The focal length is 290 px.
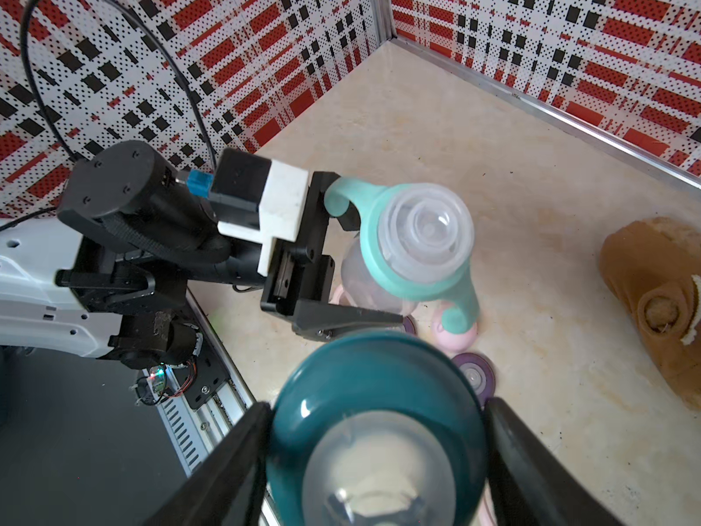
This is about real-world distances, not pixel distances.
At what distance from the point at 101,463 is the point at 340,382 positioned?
0.64 metres

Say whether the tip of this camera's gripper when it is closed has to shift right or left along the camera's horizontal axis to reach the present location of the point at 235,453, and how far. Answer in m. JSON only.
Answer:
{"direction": "left", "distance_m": 0.035}

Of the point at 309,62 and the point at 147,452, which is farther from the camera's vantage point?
the point at 309,62

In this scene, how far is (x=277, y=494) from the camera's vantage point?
0.08m

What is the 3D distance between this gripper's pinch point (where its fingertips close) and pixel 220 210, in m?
0.12

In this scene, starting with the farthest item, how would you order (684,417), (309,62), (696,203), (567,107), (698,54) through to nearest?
(309,62), (567,107), (696,203), (698,54), (684,417)

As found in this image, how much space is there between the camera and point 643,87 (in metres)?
0.44

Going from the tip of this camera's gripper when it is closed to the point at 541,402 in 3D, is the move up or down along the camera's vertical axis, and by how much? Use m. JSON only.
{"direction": "down", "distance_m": 0.127}

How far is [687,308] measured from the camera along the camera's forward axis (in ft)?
0.94

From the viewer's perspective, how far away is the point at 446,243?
14.0cm

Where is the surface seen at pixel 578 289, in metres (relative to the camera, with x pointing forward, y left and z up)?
(0.421, -0.348, -0.038)

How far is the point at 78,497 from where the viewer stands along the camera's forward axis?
50.0 cm

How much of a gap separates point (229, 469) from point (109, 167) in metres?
0.22

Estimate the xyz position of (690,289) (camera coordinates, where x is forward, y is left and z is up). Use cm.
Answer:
(30.3, -38.7, -2.9)

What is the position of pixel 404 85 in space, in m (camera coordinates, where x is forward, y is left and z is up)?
(0.673, -0.128, 0.386)

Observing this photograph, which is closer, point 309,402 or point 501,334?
point 309,402

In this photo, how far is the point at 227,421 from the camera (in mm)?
482

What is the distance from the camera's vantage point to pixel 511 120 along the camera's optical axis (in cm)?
56.4

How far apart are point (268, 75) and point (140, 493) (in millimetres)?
748

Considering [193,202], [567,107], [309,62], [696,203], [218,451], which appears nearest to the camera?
[218,451]

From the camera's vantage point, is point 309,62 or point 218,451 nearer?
point 218,451

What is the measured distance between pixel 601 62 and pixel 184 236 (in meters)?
0.67

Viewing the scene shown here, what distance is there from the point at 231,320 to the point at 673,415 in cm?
65.8

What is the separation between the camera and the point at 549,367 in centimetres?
39.4

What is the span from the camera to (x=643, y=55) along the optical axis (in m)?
0.41

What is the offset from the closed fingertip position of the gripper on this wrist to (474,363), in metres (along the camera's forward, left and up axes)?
(0.307, -0.168, -0.082)

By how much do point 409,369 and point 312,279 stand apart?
182 millimetres
